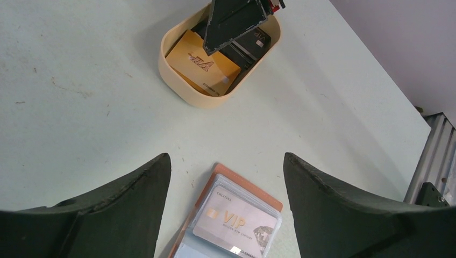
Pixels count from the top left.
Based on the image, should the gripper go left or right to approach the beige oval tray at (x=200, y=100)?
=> Left
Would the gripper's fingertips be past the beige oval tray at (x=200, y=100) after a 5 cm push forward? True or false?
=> False
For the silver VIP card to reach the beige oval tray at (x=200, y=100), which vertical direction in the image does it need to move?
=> Up
